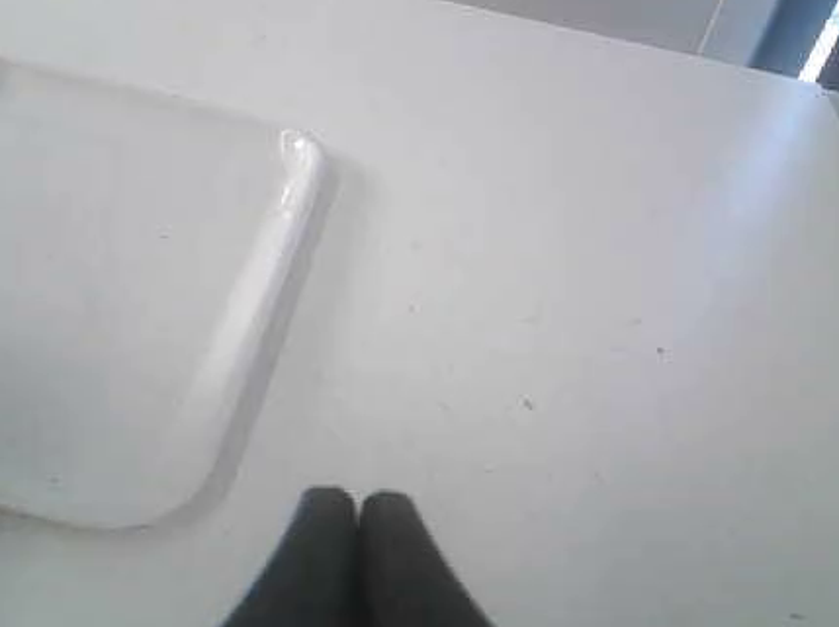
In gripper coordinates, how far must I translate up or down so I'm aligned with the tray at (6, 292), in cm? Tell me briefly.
It's 5.2 cm down.
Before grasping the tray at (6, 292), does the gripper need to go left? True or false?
true
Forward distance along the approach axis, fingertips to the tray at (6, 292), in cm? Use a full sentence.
Along where the gripper points, the separation between its tips and the tray at (6, 292) is 25.0 cm.
